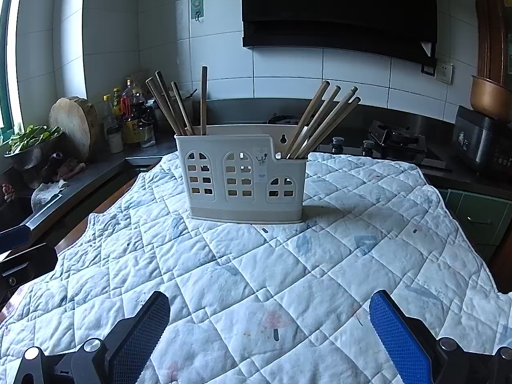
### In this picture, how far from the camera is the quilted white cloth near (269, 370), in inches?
about 7.9 inches

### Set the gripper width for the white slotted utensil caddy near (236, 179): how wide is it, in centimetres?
about 18.5 centimetres

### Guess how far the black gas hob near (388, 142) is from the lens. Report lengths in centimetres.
about 81.9 centimetres

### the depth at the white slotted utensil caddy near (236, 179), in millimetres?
about 355 millimetres

